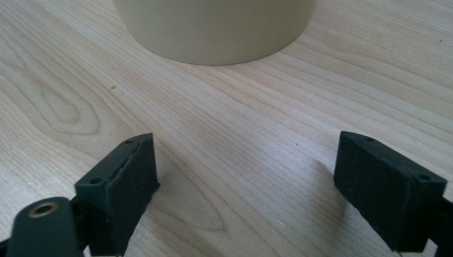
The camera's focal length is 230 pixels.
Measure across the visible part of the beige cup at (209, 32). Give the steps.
Actual span: about 10.3 cm
Opposite edges: (130, 32), (300, 32)
Span in the image = 300 - 130 = 170 px
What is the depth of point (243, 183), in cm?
10.2
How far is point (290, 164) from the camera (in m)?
0.106
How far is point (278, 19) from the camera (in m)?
0.120
